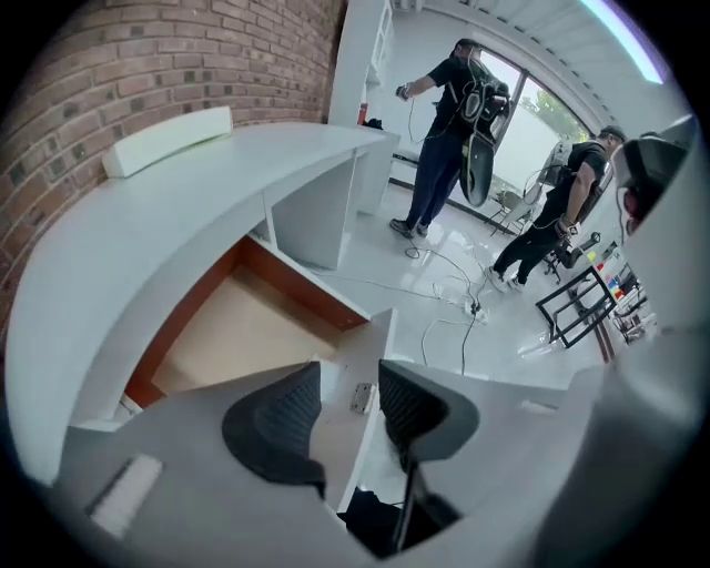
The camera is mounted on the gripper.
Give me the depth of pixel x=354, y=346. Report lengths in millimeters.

The camera is 298 millimeters from pixel x=354, y=346.

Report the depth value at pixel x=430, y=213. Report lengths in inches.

55.5 inches.

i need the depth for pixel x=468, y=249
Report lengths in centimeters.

Pixel x=468, y=249 sits about 160.4 centimeters away.

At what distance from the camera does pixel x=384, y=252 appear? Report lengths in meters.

Roughly 1.270 meters from the viewpoint.

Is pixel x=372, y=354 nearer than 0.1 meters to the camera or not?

no

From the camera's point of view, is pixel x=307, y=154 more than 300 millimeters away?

no

